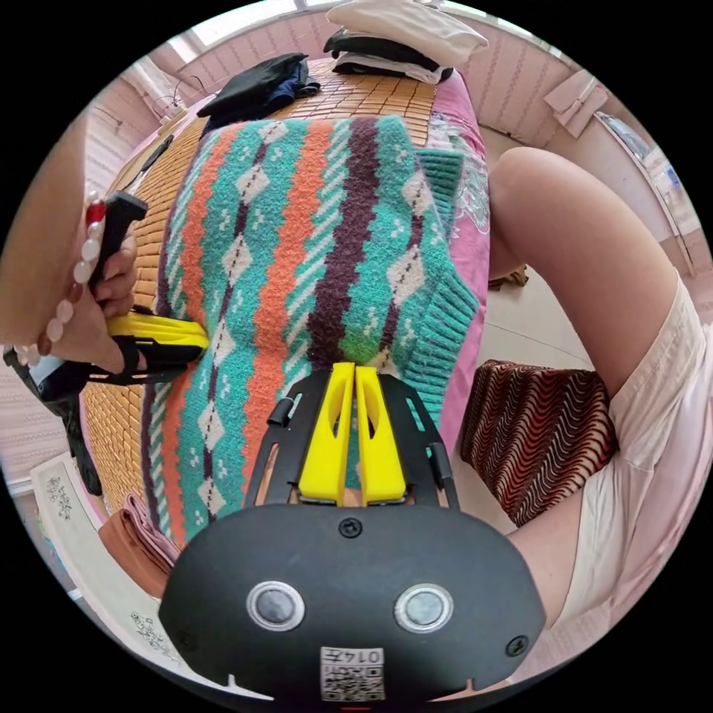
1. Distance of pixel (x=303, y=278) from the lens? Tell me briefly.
In camera coordinates, pixel (x=303, y=278) has a depth of 14.2 cm.
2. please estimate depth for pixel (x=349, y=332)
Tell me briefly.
The depth of pixel (x=349, y=332) is 14.4 cm.
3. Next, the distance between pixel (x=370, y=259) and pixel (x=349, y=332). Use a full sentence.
The direct distance between pixel (x=370, y=259) and pixel (x=349, y=332) works out to 5.6 cm.
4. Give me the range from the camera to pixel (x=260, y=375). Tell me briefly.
Pixel (x=260, y=375) appears at a camera distance of 14.7 cm.
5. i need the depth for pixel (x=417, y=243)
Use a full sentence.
The distance between the camera and pixel (x=417, y=243) comes out to 13.6 cm.
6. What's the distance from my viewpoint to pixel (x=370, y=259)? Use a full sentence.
The estimated depth of pixel (x=370, y=259) from the camera is 14.1 cm.
